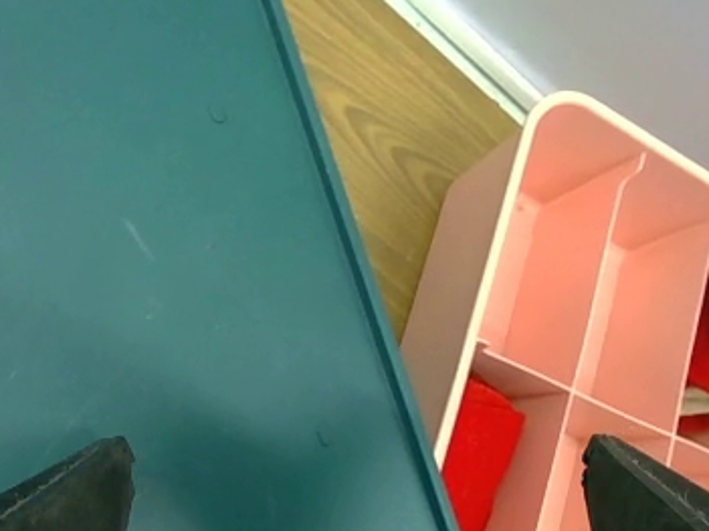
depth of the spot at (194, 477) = 17.2 centimetres
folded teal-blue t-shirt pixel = Not found
